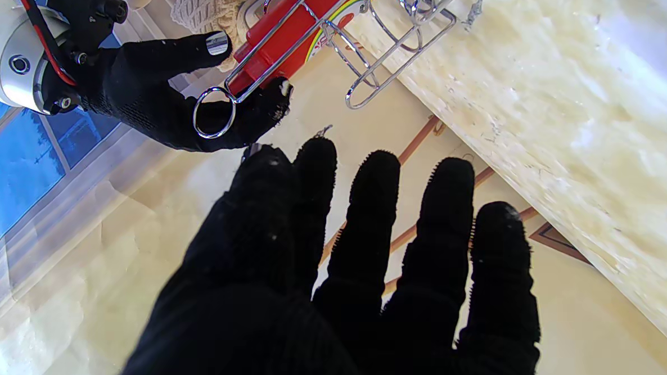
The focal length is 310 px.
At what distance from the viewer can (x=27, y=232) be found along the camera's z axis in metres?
0.539

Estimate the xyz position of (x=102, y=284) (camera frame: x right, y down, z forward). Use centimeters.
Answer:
(-37.5, 15.7, 47.6)

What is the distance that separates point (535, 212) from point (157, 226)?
539 mm

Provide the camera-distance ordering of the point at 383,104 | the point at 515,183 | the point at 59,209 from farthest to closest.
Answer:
the point at 59,209, the point at 383,104, the point at 515,183

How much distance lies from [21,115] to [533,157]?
3.060ft

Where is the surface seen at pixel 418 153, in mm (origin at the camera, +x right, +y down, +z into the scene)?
(120, -49, 447)

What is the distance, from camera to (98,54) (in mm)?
229

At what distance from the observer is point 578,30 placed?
0.144m

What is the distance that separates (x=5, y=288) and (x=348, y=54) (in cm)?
73.9

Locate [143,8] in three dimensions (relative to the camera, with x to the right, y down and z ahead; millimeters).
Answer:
(-378, -356, 588)

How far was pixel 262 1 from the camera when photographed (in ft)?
1.764

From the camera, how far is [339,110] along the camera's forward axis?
482 mm

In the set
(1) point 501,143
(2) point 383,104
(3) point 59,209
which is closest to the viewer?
(1) point 501,143

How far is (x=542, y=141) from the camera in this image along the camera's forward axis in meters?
0.244

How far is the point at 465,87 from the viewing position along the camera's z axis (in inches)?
11.17

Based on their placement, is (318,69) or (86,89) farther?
(318,69)

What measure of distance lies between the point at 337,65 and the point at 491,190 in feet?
0.973

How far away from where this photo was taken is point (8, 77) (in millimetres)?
204

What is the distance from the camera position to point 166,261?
46.7 centimetres

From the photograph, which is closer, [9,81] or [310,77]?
[9,81]

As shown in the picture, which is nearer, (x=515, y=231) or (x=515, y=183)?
(x=515, y=231)

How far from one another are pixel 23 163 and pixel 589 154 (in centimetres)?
88.5

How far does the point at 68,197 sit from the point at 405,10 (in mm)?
629
